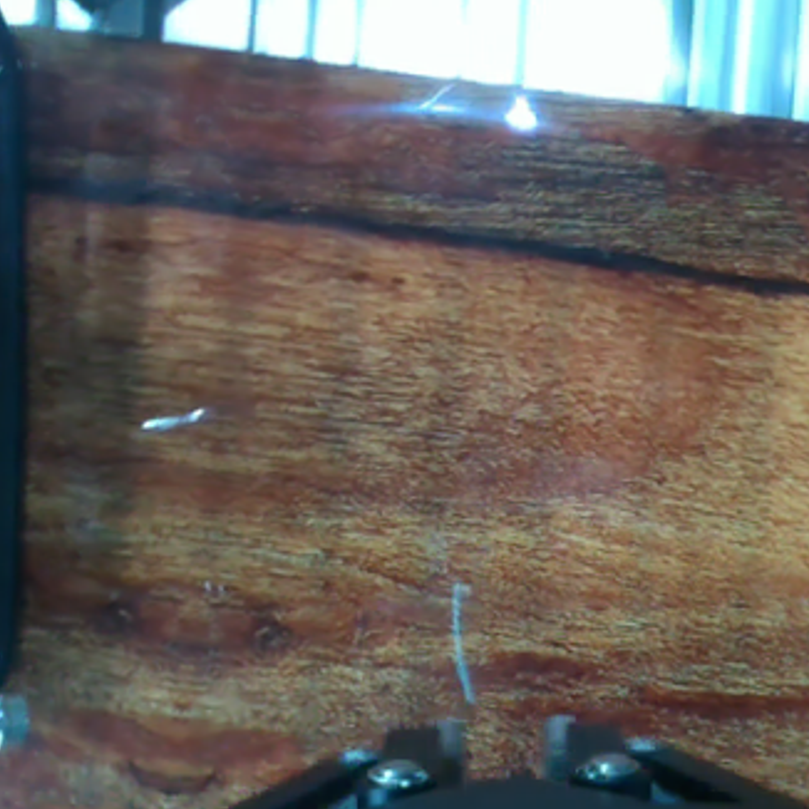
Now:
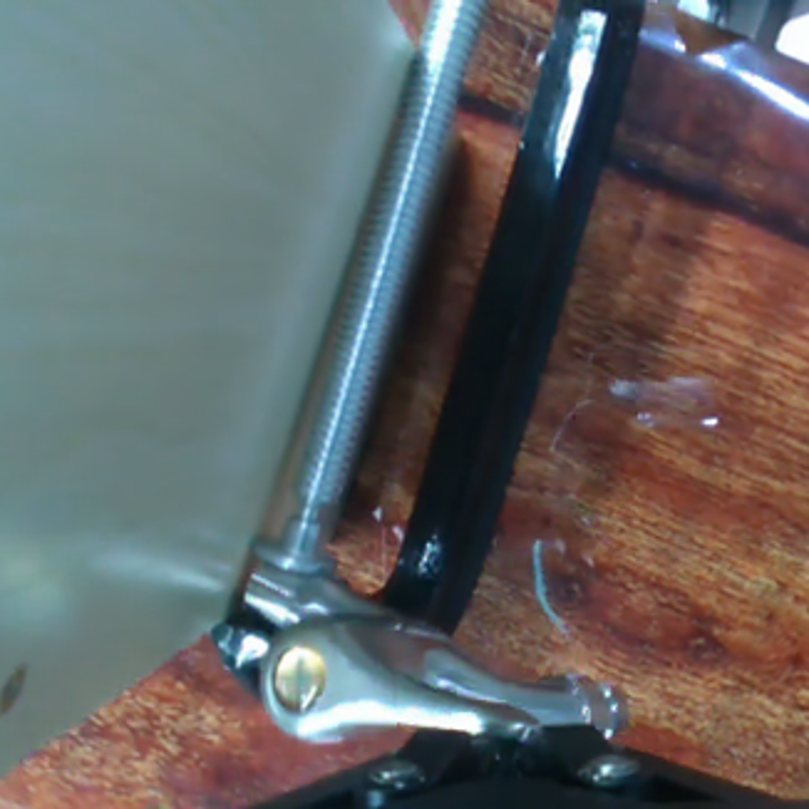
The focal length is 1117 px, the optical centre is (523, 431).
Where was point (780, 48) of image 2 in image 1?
[167, 38]
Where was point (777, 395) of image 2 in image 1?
[268, 367]
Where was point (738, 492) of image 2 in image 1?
[259, 473]
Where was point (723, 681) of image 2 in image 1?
[298, 663]
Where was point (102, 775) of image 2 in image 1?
out of view
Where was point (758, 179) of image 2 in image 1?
[183, 166]
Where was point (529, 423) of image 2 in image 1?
[29, 462]
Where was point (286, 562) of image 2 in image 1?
out of view
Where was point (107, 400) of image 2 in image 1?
out of view
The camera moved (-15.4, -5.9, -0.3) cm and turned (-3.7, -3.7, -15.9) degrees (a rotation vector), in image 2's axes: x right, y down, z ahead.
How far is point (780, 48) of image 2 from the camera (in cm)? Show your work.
Same point in image 1: (167, 38)
Lens distortion: small
Corrected for the turn = (167, 38) rotated by (3.7, 3.7, 15.9) degrees = (367, -112)
Disparity in x = 367 - 780 = -413 px
Pixels from centre = 367 - 523 = -156 px
Depth = (focal length · move right - pixels from centre · move ahead) / disparity = (1117 · (-15.4) - (-156) · (-0.3)) / (-413) = (-17201.8 - 46.8) / (-413) = -17248.6 / (-413) = 41.8 cm
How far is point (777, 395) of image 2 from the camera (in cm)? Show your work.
Same point in image 1: (268, 367)
Lens distortion: small
Corrected for the turn = (268, 367) rotated by (3.7, 3.7, 15.9) degrees = (377, 239)
Disparity in x = 377 - 777 = -400 px
Pixels from centre = 377 - 523 = -146 px
Depth = (focal length · move right - pixels from centre · move ahead) / disparity = (1117 · (-15.4) - (-146) · (-0.3)) / (-400) = (-17201.8 - 43.8) / (-400) = -17245.6 / (-400) = 43.1 cm
